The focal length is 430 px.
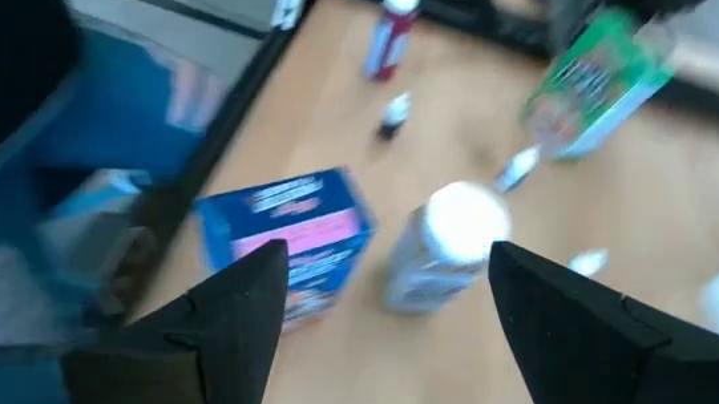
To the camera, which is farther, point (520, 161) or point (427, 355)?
point (520, 161)

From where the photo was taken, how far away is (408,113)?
0.432 metres

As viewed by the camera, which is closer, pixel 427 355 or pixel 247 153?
pixel 427 355

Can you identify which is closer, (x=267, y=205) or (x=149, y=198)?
(x=267, y=205)

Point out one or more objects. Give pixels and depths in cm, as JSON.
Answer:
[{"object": "white-capped jar", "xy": [441, 245], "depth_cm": 23.7}]

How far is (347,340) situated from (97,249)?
0.163 meters

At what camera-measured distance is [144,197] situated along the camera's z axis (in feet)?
0.890

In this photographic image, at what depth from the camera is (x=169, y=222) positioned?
0.304 m

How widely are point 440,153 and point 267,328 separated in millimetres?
347

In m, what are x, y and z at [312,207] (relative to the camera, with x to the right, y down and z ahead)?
(-0.021, 0.003, 0.198)

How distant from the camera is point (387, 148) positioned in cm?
40.0

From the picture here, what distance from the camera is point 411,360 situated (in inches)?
11.71

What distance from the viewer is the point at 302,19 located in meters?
0.480

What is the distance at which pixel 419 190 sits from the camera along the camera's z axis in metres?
0.381

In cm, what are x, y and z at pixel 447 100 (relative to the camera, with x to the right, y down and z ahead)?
(9.3, -10.8, 45.8)

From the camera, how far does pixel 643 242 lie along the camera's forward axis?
1.341 feet

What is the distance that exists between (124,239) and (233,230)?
0.100 m

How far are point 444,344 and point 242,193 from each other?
19.3 cm
